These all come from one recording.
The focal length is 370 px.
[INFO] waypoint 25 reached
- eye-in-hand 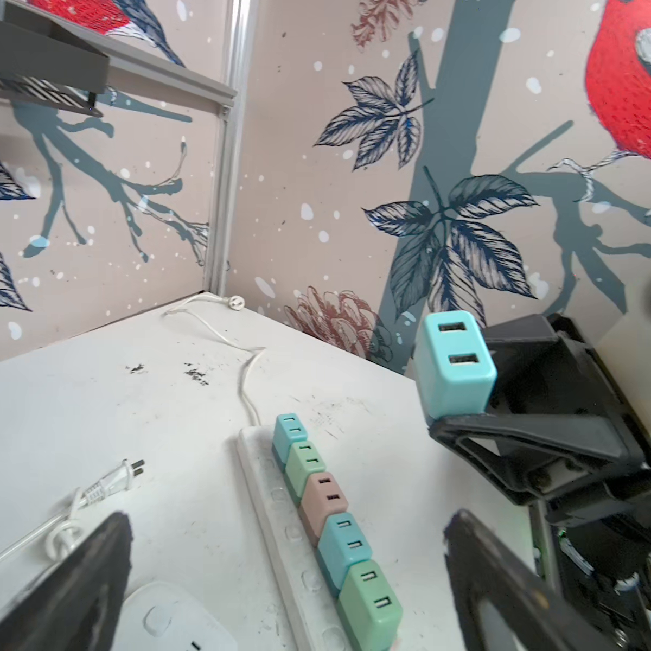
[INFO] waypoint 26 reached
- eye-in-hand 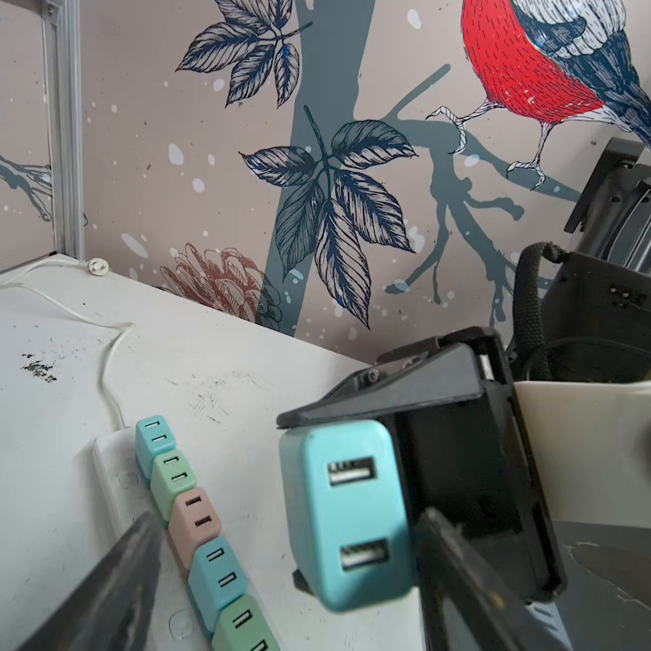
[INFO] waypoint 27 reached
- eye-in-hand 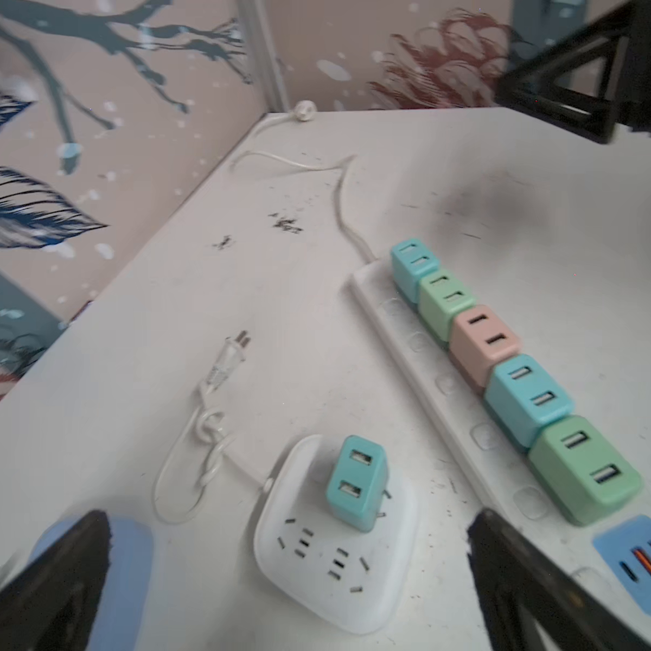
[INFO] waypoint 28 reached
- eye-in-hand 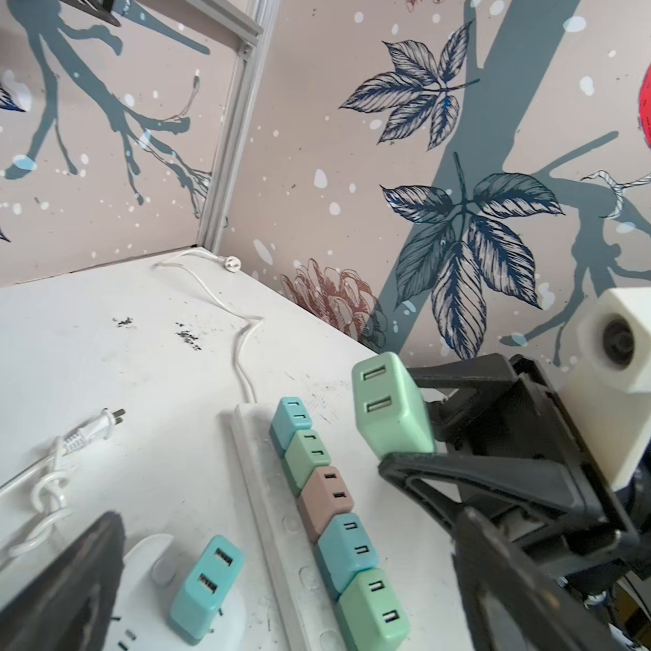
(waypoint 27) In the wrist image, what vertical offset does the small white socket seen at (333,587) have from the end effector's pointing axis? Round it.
Down by 18 centimetres.

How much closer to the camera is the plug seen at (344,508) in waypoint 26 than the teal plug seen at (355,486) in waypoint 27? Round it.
12 centimetres.

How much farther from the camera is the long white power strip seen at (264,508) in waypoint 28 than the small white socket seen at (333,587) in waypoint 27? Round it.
9 centimetres.

